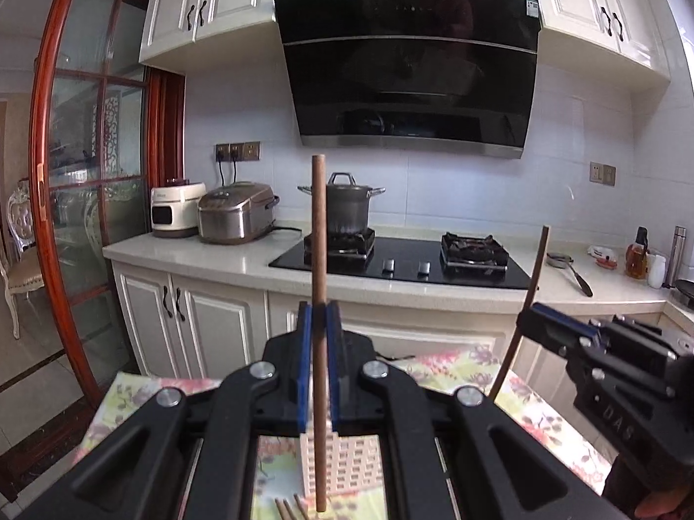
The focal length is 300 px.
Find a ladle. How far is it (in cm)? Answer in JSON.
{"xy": [567, 262], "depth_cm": 80.5}
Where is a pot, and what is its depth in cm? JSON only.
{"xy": [348, 208], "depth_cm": 96.0}
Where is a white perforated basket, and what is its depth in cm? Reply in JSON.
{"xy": [345, 464], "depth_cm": 26.6}
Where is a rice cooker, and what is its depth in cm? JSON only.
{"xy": [237, 218], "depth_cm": 109.1}
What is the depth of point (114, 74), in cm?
108.1
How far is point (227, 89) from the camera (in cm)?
136.3
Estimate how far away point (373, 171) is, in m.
1.259
